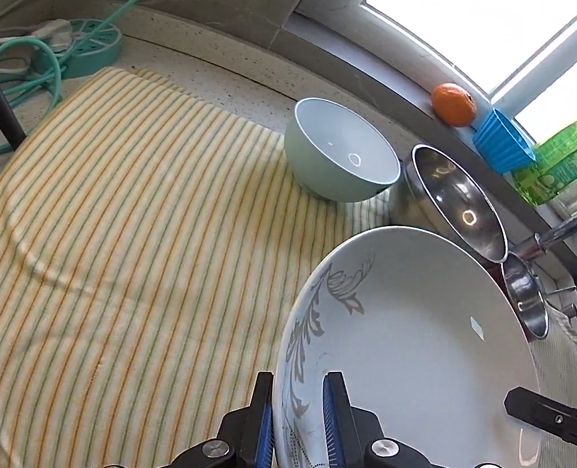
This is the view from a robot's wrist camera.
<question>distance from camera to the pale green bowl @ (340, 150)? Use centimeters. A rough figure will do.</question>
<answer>about 33cm</answer>
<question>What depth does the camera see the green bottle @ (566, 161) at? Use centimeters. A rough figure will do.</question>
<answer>about 45cm</answer>
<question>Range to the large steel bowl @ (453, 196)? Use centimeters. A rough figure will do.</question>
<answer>about 36cm</answer>
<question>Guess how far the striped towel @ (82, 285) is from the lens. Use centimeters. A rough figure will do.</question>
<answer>about 18cm</answer>
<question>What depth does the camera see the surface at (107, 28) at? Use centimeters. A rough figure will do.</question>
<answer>about 34cm</answer>
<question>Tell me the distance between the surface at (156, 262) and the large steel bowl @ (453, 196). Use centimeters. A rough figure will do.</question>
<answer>about 31cm</answer>
